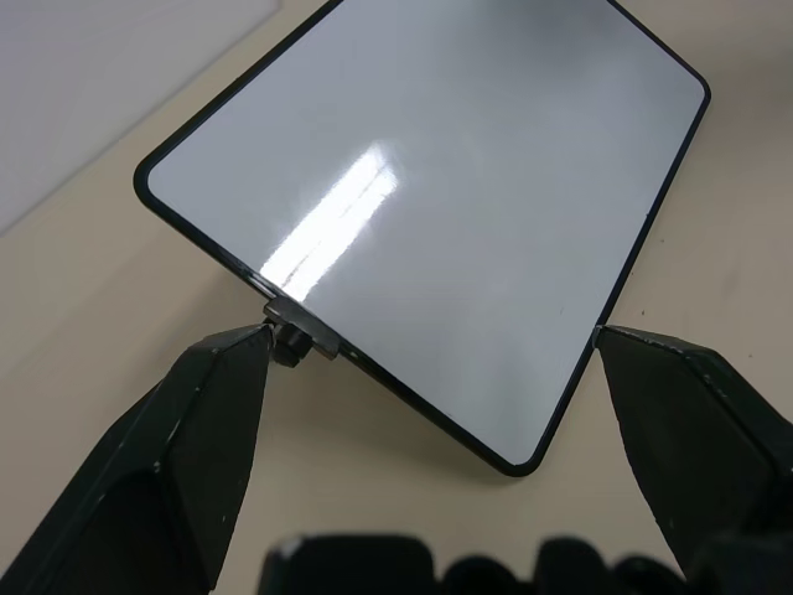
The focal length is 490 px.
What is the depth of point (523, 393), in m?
0.207
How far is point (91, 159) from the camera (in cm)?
35.7
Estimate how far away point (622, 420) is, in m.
0.093
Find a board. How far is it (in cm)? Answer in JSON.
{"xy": [446, 197], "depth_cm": 21.6}
